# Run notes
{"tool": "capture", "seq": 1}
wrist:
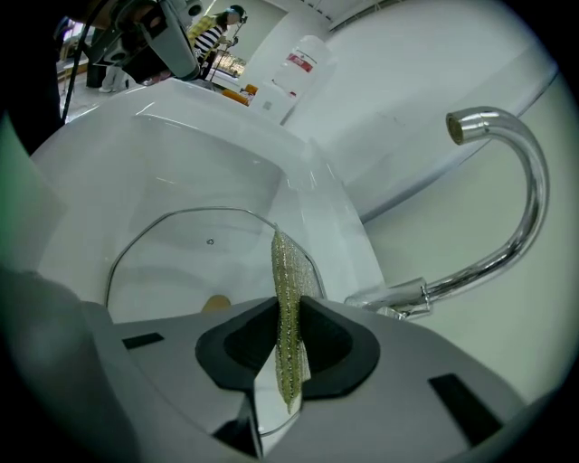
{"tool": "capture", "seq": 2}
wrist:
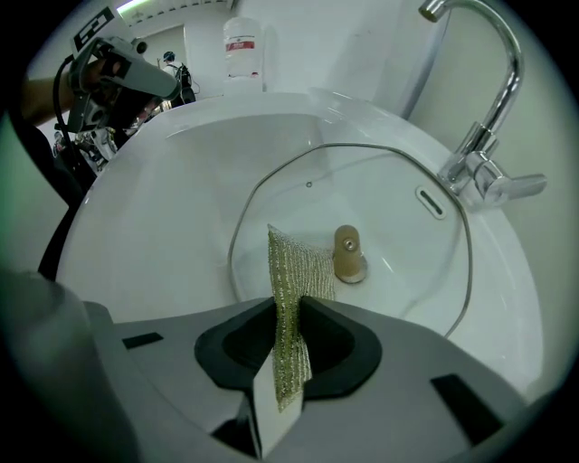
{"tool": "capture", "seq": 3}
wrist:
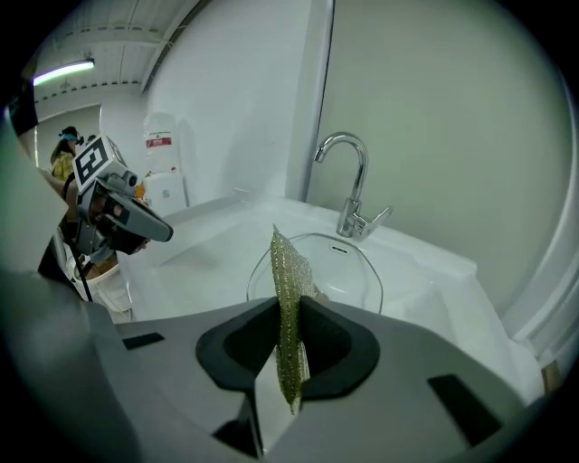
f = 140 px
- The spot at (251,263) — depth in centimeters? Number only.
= 42.7
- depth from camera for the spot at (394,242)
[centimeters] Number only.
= 36.1
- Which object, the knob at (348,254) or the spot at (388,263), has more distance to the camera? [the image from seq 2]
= spot at (388,263)
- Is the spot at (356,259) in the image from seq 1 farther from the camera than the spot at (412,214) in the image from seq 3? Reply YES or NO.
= NO
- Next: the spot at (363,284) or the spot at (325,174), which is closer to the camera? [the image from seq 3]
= spot at (363,284)
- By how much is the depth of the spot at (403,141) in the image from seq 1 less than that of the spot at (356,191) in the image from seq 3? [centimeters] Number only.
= 12.8
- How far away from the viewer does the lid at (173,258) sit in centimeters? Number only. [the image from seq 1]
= 18.7
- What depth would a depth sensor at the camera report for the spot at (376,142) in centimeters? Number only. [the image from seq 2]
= 18.4
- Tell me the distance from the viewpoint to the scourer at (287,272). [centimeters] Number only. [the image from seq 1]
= 10.8
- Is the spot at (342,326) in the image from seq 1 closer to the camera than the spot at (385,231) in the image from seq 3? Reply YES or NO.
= YES
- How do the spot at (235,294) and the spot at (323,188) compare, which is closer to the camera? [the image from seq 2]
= spot at (235,294)
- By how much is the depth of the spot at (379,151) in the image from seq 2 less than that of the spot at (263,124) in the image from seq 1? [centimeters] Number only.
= 15.3
